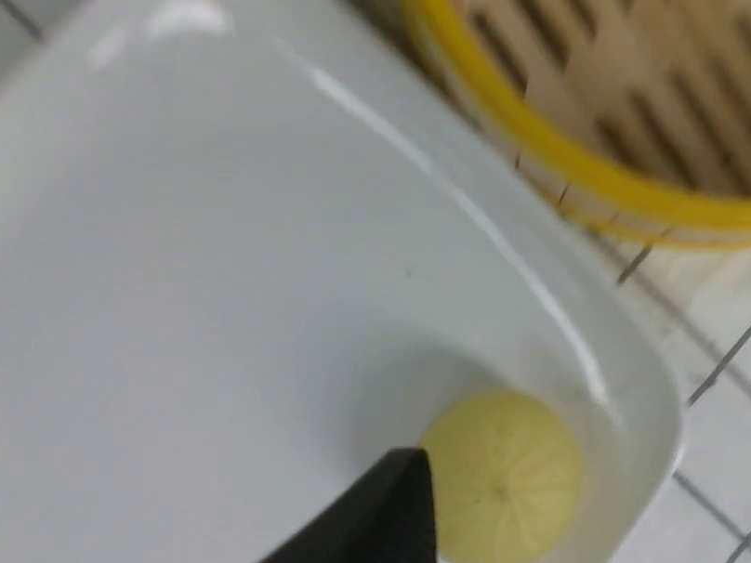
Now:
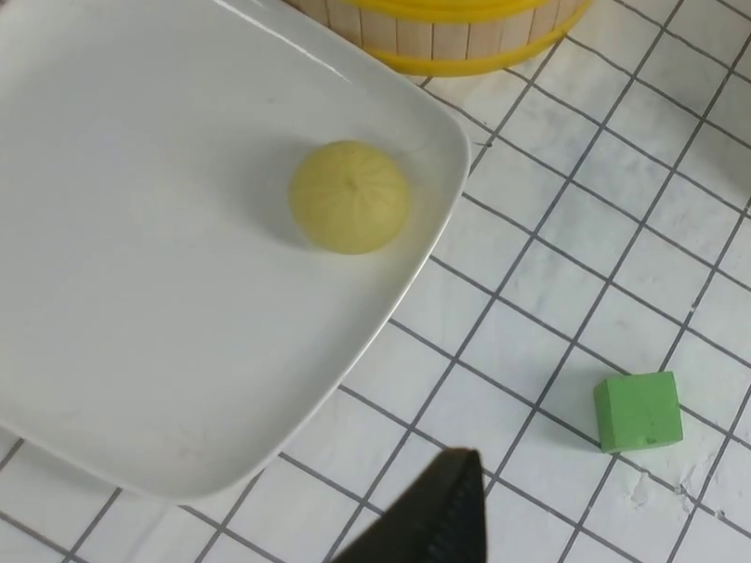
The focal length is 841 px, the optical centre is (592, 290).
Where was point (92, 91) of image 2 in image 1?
[143, 220]
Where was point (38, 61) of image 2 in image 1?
[68, 160]
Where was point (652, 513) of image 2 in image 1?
out of view
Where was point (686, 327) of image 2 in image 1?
out of view
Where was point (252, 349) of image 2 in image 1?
out of view
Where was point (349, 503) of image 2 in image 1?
out of view
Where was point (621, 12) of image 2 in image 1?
out of view
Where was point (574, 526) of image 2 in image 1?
out of view
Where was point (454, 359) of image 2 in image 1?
out of view
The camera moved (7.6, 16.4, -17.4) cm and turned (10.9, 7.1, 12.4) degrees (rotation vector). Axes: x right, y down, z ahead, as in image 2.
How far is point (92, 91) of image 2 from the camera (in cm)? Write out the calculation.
In image 1: (143, 220)
Lens distortion: small
With the camera's turn undone = (143, 220) rotated by (-10.9, -7.1, -12.4) degrees = (5, 500)
Shift in y = 500 - 91 = 409 px
Pixels from centre = 500 - 290 = 210 px
Depth = (focal length * move down - pixels from centre * move ahead) / shift = (841 * 16.4 - 210 * (-17.4)) / 409 = (13792.4 - (-3654)) / 409 = 17446.4 / 409 = 42.7 cm
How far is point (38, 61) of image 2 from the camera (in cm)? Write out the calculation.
In image 1: (68, 160)
Lens distortion: small
With the camera's turn undone = (68, 160) rotated by (-10.9, -7.1, -12.4) degrees = (-90, 454)
Shift in y = 454 - 61 = 393 px
Pixels from centre = 454 - 290 = 164 px
Depth = (focal length * move down - pixels from centre * move ahead) / shift = (841 * 16.4 - 164 * (-17.4)) / 393 = (13792.4 - (-2853.6)) / 393 = 16646 / 393 = 42.4 cm
